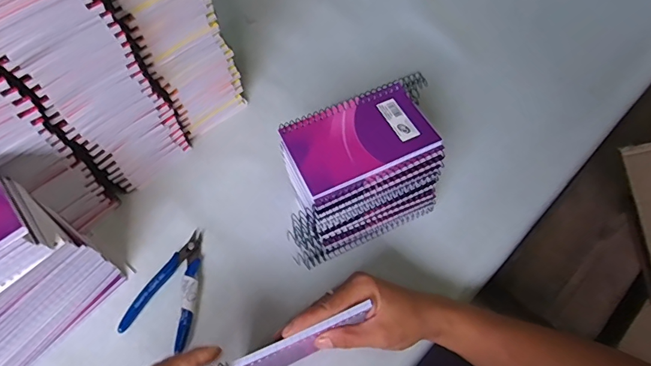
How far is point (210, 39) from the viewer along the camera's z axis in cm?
47.8

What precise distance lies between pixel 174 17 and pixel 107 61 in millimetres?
86

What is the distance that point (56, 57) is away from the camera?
35.2 centimetres

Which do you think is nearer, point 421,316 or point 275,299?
point 421,316

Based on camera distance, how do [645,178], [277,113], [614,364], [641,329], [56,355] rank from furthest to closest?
[641,329] > [645,178] > [277,113] > [56,355] > [614,364]

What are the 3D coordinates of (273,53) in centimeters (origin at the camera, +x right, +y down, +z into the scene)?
(-7.5, -18.5, 61.9)

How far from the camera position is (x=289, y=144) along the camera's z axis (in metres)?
0.397

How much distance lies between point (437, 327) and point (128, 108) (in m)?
0.365

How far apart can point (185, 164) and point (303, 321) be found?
0.274 m

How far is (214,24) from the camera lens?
468mm

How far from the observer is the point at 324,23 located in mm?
639

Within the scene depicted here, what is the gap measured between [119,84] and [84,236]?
184 mm

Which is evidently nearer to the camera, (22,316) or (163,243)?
(22,316)

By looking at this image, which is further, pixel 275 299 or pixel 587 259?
pixel 587 259

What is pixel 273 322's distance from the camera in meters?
0.429

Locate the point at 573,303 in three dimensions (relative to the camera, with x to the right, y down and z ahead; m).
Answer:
(0.610, 0.297, 1.062)

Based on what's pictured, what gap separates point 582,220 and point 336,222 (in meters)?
0.946

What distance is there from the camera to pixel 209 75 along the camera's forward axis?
0.511 meters

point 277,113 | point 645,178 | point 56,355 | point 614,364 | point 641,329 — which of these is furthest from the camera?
point 641,329

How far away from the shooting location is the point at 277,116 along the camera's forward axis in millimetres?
553

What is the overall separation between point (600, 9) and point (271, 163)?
640 millimetres

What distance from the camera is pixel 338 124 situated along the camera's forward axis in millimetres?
409

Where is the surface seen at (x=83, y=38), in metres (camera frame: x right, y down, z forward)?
(-0.200, -0.119, 0.357)
